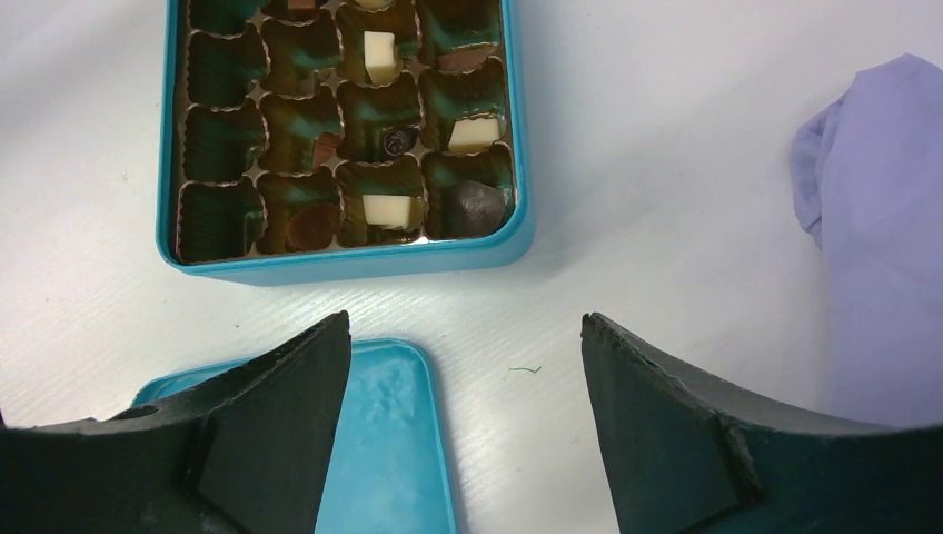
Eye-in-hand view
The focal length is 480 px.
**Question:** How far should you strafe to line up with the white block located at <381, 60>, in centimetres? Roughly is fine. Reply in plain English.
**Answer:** To line the gripper up with the white block located at <381, 60>, it needs to move 4 centimetres left.

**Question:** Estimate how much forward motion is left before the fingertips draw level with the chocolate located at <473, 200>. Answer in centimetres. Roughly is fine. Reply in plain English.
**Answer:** Depth-wise, along the approach, the chocolate located at <473, 200> lies in front of the fingers by 10 centimetres.

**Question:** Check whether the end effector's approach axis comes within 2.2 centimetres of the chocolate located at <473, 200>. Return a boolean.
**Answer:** False

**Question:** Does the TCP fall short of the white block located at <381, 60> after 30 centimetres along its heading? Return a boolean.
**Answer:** False

